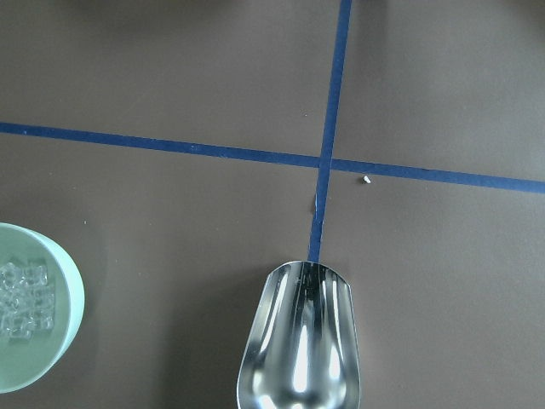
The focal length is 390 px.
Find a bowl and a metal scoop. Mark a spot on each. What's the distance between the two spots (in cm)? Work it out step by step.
Bowl: at (27, 357), depth ≈ 34.8 cm
Metal scoop: at (300, 360), depth ≈ 32.0 cm
Gap across the image ≈ 24.0 cm
Depth gap = 34.8 - 32.0 = 2.8 cm
Distance = √(gap across the image² + depth gap²) = √(24.0² + 2.8²) = 24.2 cm
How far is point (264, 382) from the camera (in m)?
0.317
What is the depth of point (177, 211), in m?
0.362
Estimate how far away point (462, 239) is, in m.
0.341
